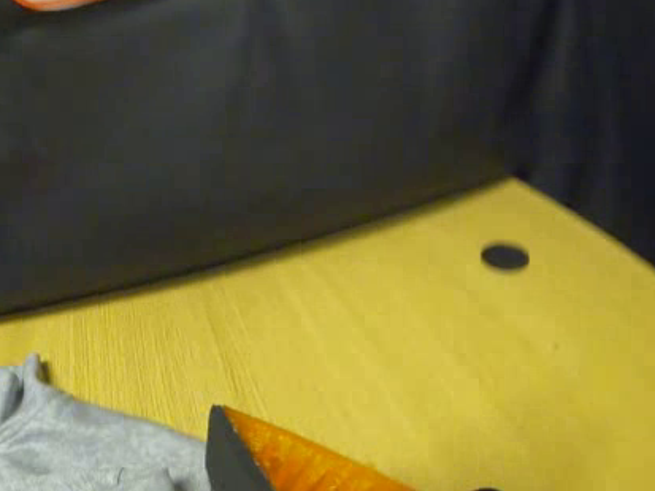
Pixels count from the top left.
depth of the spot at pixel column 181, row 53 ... 41 cm
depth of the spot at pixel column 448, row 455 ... 35 cm
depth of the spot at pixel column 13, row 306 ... 46 cm
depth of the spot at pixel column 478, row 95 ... 59 cm
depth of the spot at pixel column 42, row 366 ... 42 cm
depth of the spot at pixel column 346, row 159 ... 54 cm
